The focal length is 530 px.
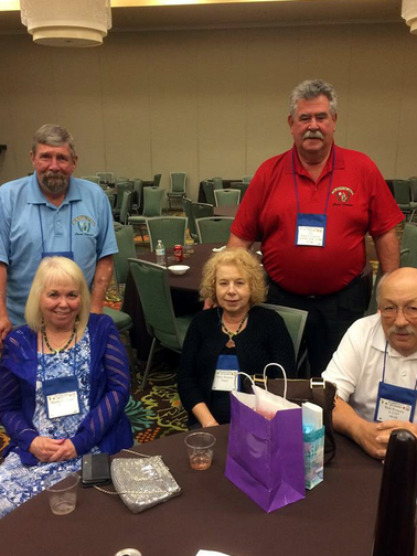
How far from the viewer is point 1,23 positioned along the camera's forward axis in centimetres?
1124

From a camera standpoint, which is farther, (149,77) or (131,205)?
(149,77)

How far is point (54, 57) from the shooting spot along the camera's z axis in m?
12.8

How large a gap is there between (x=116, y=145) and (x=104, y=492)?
12.6 metres

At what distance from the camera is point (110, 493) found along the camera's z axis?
1.34m

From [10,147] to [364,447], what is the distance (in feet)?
45.0

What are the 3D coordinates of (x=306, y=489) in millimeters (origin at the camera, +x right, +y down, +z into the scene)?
(248, 536, 1335)

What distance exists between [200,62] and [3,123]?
5.12 metres

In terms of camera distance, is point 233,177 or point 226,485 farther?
point 233,177

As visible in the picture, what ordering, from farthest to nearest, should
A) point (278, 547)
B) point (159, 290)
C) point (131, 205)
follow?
point (131, 205) > point (159, 290) > point (278, 547)

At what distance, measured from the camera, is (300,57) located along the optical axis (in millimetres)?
11992

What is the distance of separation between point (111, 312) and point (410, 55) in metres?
10.5

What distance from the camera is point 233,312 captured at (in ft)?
7.65

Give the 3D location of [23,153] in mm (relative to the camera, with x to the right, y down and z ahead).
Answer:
(-4641, -3112, 13567)

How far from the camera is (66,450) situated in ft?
6.10

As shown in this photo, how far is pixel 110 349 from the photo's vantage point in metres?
2.05

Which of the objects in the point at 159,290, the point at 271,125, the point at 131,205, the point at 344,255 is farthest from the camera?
the point at 271,125

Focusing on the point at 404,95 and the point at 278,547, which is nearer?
the point at 278,547

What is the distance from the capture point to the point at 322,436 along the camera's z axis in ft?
4.43

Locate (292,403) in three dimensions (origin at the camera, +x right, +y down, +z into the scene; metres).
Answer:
(0.21, 0.31, 1.33)

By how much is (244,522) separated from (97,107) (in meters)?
13.0

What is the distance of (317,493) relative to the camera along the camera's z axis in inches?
52.1

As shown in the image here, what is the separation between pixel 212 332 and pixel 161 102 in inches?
451
